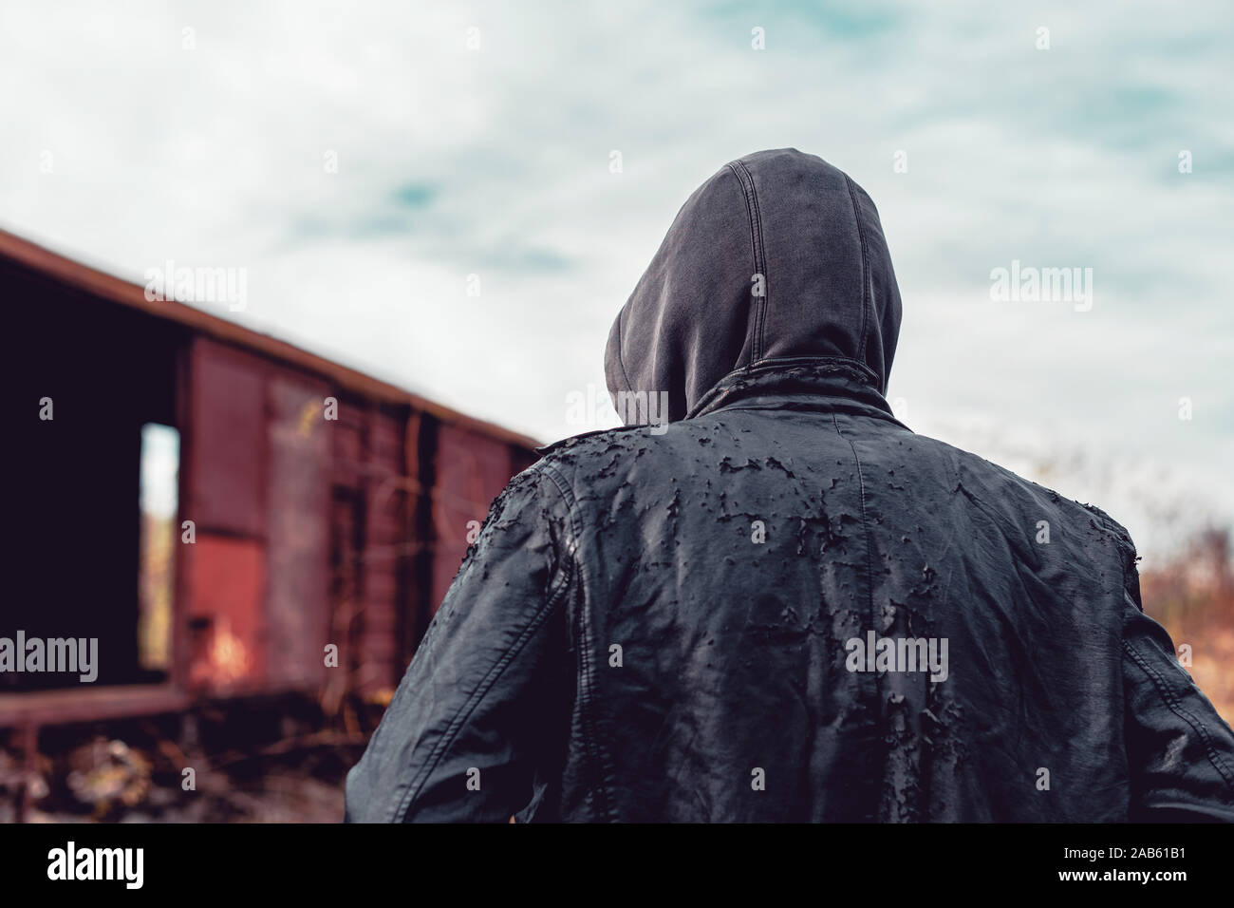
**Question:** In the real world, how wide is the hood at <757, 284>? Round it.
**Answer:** 27 cm.

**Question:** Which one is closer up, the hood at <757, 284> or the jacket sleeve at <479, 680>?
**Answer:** The jacket sleeve.

